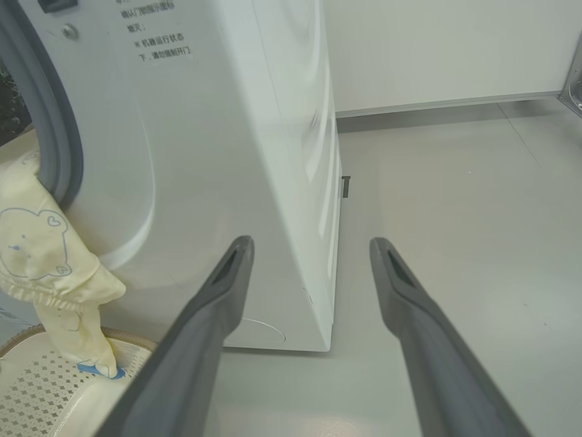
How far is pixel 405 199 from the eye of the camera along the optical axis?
62.0 centimetres

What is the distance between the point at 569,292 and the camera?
401 millimetres

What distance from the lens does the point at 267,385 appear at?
403 millimetres

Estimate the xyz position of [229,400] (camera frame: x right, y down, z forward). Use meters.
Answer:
(-0.082, 0.244, 0.400)

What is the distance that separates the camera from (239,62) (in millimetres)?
167

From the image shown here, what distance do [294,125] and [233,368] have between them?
352 millimetres

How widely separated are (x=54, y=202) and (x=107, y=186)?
0.161 feet

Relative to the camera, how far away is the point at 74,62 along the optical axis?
0.593 ft

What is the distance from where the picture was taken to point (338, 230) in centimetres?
55.2

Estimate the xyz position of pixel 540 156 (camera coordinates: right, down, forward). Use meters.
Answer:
(0.549, -0.137, 0.626)

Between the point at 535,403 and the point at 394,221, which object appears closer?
the point at 535,403

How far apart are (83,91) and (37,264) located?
15.2cm

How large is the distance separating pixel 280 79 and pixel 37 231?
23.3cm

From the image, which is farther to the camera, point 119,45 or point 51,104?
point 51,104

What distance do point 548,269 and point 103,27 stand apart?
0.594 meters

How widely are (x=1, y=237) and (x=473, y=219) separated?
0.644 metres

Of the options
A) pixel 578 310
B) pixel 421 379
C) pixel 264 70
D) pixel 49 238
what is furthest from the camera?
pixel 578 310

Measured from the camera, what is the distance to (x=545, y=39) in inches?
23.81

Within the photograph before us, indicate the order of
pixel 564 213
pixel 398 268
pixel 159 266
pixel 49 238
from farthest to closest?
pixel 564 213 → pixel 159 266 → pixel 49 238 → pixel 398 268

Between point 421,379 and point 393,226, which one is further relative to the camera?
point 393,226

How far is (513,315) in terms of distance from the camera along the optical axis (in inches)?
15.66

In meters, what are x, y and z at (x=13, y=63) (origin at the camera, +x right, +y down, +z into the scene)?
(-0.178, -0.100, 0.186)

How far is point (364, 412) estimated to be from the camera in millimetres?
355
